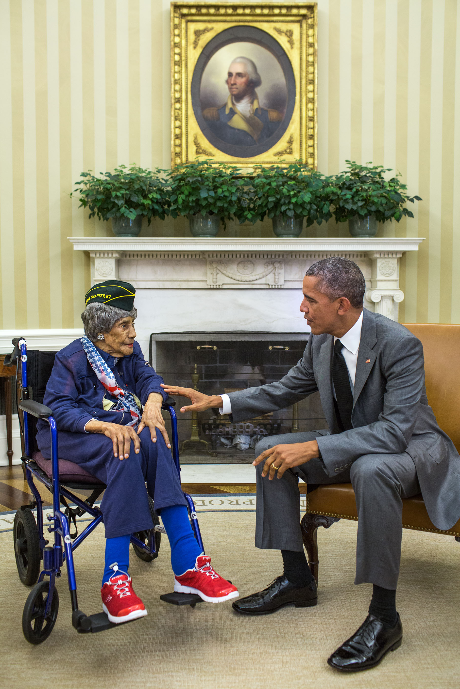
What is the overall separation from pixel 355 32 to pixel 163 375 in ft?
9.06

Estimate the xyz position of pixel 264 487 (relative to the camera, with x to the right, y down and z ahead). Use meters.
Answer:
(0.11, 0.46, 1.70)

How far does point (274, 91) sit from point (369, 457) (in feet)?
9.87

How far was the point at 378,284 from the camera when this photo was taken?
368 cm

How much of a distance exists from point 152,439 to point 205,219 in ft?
7.12

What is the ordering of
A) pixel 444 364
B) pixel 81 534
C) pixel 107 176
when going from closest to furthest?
pixel 81 534
pixel 444 364
pixel 107 176

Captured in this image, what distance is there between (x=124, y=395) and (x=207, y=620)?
2.59ft

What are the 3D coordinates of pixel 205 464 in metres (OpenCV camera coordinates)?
(-0.16, 0.80, 3.58)

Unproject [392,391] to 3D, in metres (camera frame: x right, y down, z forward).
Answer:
(0.49, 0.14, 1.60)

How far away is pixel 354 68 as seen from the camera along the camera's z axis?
376cm

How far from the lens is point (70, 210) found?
376 cm

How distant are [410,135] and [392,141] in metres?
0.14

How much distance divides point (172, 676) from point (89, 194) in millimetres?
2872

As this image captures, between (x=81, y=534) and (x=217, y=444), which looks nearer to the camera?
(x=81, y=534)

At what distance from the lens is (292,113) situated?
3711mm

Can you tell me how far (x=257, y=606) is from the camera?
1.71 m

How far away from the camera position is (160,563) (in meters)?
2.11

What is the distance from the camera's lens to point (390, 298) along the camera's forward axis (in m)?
3.69

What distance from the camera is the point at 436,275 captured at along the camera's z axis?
388 centimetres

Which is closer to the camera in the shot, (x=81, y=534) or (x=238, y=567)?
(x=81, y=534)

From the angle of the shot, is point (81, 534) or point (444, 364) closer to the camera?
point (81, 534)

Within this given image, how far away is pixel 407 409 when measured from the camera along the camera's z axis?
5.15 ft

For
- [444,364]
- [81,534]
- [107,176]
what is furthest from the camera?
[107,176]
